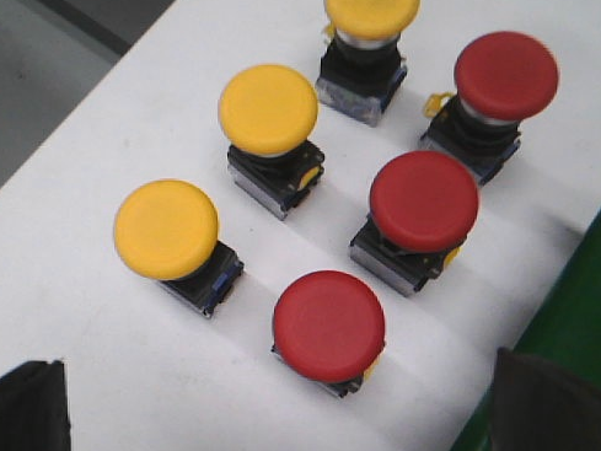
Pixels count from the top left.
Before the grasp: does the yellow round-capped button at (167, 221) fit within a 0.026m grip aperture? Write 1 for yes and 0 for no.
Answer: 0
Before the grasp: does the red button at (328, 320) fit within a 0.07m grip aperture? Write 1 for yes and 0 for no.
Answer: 1
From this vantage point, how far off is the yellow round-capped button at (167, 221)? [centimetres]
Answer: Looks like 21.4cm.
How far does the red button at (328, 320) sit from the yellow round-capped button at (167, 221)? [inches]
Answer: Estimated: 2.6in.
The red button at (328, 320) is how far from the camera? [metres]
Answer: The camera is 0.202m from the red button at (328, 320).
